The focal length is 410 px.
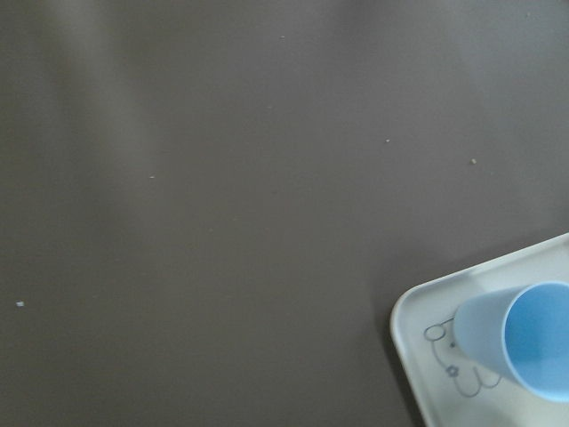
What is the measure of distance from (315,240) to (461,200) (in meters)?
0.136

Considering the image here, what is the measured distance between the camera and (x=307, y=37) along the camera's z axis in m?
0.373

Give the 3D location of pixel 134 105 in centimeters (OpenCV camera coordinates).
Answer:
(-12.5, -9.2, 34.4)

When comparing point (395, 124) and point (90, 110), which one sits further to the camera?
point (395, 124)

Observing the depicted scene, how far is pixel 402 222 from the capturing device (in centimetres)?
35.2

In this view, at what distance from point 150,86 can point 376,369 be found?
0.297 metres

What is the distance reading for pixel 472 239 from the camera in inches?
14.06

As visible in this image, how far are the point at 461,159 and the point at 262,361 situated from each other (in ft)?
0.801

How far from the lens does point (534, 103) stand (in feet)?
1.272

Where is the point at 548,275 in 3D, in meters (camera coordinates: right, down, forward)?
(0.228, 0.052, 0.358)

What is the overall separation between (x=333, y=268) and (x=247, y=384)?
112mm

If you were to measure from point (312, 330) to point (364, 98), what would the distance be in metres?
0.206

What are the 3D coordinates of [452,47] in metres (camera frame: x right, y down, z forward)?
(0.157, -0.158, 0.388)

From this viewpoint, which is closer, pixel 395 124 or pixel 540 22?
pixel 395 124

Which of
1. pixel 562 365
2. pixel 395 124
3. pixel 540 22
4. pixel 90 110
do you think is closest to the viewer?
pixel 562 365

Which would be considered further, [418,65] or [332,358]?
[418,65]

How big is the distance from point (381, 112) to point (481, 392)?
249mm

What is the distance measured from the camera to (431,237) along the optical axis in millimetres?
353

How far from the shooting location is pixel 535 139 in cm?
38.1

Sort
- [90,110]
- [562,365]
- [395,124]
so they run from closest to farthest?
[562,365], [90,110], [395,124]

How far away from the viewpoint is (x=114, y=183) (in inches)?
13.02

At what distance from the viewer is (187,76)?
35.3 cm

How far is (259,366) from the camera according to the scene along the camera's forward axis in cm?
31.9
